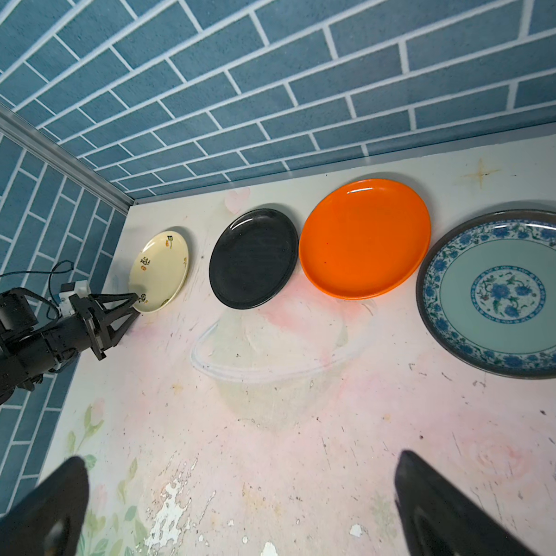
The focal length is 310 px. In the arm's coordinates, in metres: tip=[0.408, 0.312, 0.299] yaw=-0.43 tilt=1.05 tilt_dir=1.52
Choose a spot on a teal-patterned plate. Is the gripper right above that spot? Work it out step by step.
Teal-patterned plate: at (529, 292)
Spot straight below the gripper: (390, 460)
Gap right in the image: about 0.149 m
Gap up in the image: about 0.129 m
Image right, in the arm's axes = (cos(yaw), sin(yaw)) = (cos(-0.43), sin(-0.43)) = (0.909, -0.417)
Image up, in the arm's axes = (-sin(yaw), cos(yaw)) = (0.417, 0.909)
Move = gap right * image right + gap up * image up = 0.149 * (0.909, -0.417) + 0.129 * (0.417, 0.909) = (0.189, 0.055) m
Target = tip + move = (0.408, 0.312) + (0.189, 0.055) = (0.597, 0.367) m
Distance to move = sqrt(0.189^2 + 0.055^2) = 0.197 m
Lined up (within 0.02 m)? 0.197 >= 0.02, so no
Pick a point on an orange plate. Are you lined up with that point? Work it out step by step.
Orange plate: at (365, 234)
Spot straight below the gripper: (390, 460)
Gap right in the image: about 0.024 m (as if seen from straight overhead; perspective puts the point's pixel left of the landing spot)
Gap up in the image: about 0.235 m
Image right, in the arm's axes = (cos(yaw), sin(yaw)) = (cos(-0.43), sin(-0.43)) = (0.909, -0.417)
Image up, in the arm's axes = (-sin(yaw), cos(yaw)) = (0.417, 0.909)
Move = gap right * image right + gap up * image up = 0.024 * (0.909, -0.417) + 0.235 * (0.417, 0.909) = (0.120, 0.204) m
Target = tip + move = (0.408, 0.312) + (0.120, 0.204) = (0.528, 0.516) m
Distance to move = sqrt(0.120^2 + 0.204^2) = 0.237 m
Lined up (within 0.02 m)? 0.237 >= 0.02, so no
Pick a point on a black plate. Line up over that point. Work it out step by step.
Black plate: at (257, 246)
Spot straight below the gripper: (390, 460)
Gap right in the image: about -0.124 m
Gap up in the image: about 0.270 m
Image right, in the arm's axes = (cos(yaw), sin(yaw)) = (cos(-0.43), sin(-0.43)) = (0.909, -0.417)
Image up, in the arm's axes = (-sin(yaw), cos(yaw)) = (0.417, 0.909)
Move = gap right * image right + gap up * image up = -0.124 * (0.909, -0.417) + 0.270 * (0.417, 0.909) = (0.000, 0.297) m
Target = tip + move = (0.408, 0.312) + (0.000, 0.297) = (0.408, 0.609) m
Distance to move = sqrt(0.000^2 + 0.297^2) = 0.297 m
Lined up before the move (within 0.02 m)? 0.297 >= 0.02, so no
